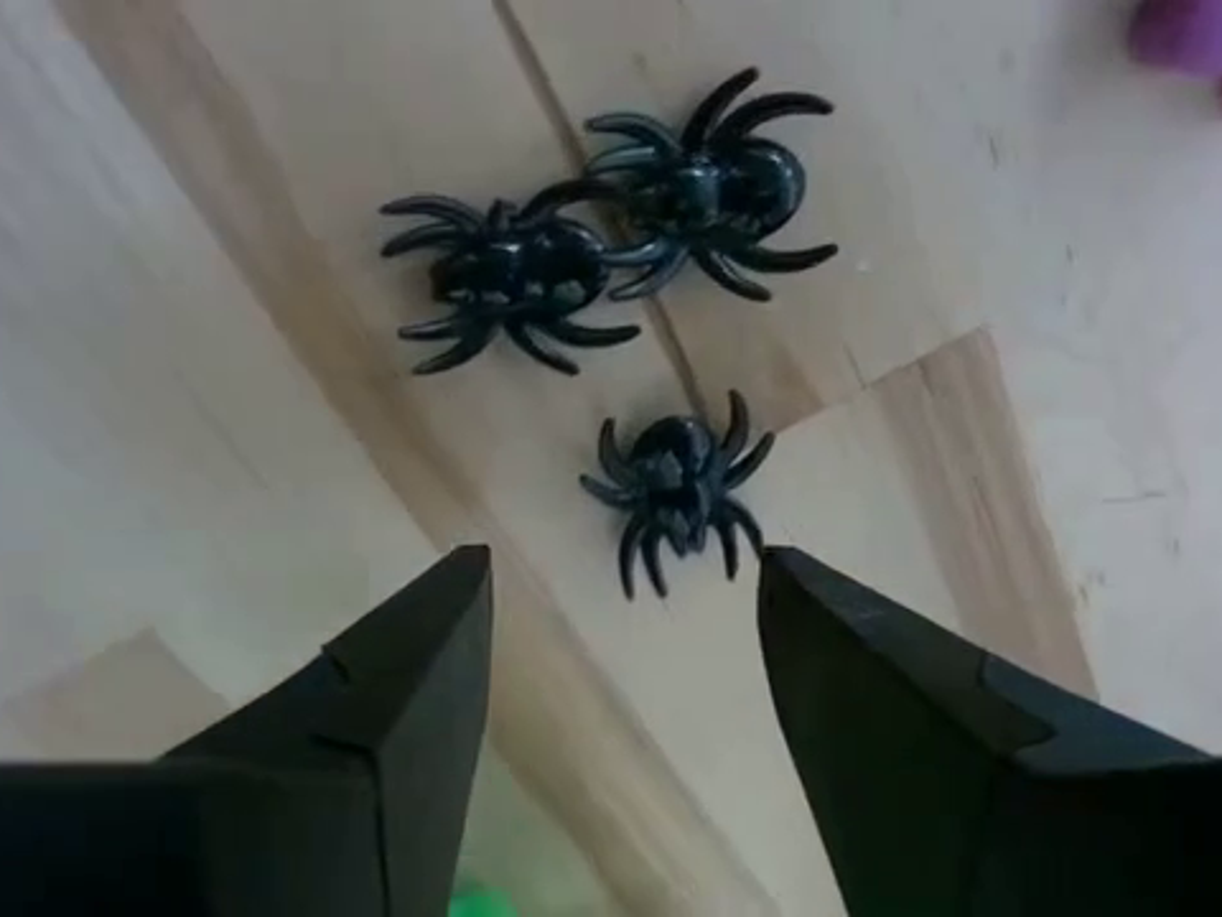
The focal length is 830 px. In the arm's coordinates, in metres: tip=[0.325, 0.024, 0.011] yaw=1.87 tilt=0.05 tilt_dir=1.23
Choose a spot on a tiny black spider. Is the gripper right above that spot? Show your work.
Tiny black spider: pixel (518, 271)
Spot straight below the gripper: (635, 537)
Error right in the picture ≈ -0.017 m
Error up in the picture ≈ 0.040 m
Picture right, in the arm's axes = (cos(yaw), sin(yaw)) = (cos(1.87), sin(1.87)) = (-0.295, 0.956)
Picture up, in the arm's axes = (-sin(yaw), cos(yaw)) = (-0.956, -0.295)
Move = error right × picture right + error up × picture up = -0.017 × (-0.295, 0.956) + 0.040 × (-0.956, -0.295) = (-0.033, -0.028) m
New position = tip + move = (0.325, 0.024) + (-0.033, -0.028) = (0.292, -0.004) m
Distance to move = √((-0.033)² + (-0.028)²) = 0.043 m
Lined up (within 0.02 m)? 0.043 ≥ 0.02, so no
